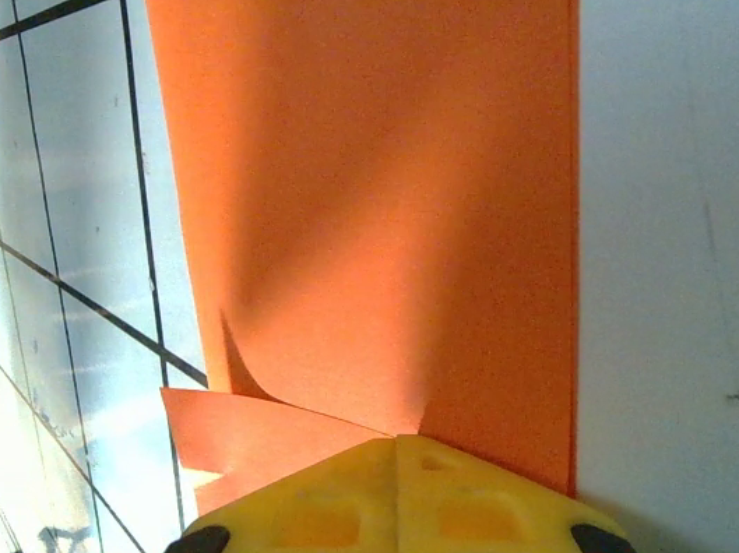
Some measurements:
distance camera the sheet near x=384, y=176 86 millimeters.
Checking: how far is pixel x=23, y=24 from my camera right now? 202 millimeters.
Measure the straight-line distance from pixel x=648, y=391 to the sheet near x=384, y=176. 47 millimeters.
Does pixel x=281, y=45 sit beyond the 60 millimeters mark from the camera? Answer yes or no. Yes.
